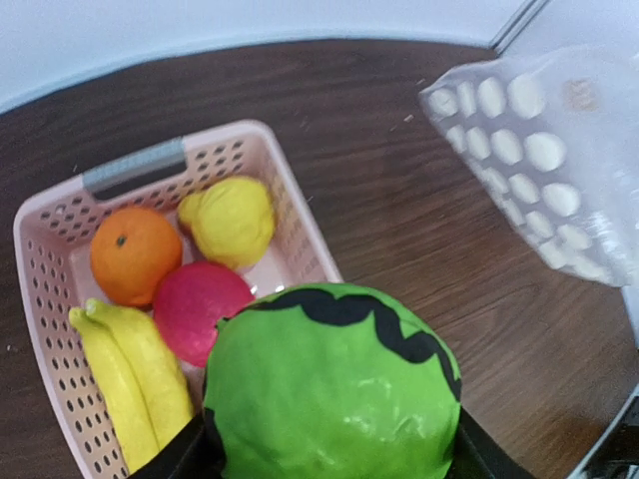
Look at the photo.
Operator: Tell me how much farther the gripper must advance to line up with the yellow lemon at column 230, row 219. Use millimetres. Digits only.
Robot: 158
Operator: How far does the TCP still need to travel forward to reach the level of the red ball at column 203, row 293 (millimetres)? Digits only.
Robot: 114
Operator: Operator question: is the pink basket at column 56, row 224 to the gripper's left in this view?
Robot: Yes.
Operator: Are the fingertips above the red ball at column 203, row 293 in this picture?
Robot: No.
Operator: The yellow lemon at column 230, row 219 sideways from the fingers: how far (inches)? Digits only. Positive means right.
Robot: -2.9
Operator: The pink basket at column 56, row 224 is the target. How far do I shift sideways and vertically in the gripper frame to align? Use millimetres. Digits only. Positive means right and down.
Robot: -215, -21
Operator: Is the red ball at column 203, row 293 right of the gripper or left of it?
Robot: left
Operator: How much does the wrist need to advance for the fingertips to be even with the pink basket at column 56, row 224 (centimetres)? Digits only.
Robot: 12.9
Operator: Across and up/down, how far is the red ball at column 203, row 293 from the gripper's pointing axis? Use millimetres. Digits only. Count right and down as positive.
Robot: -84, 25
